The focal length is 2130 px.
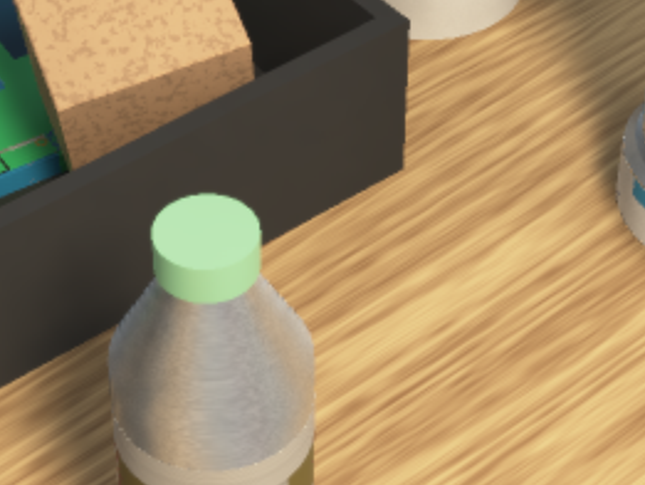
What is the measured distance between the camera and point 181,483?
24.33 inches

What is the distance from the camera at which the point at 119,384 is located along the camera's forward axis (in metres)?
0.611

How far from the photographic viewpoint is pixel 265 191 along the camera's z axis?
2.624ft

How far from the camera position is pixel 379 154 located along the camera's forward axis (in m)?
0.834
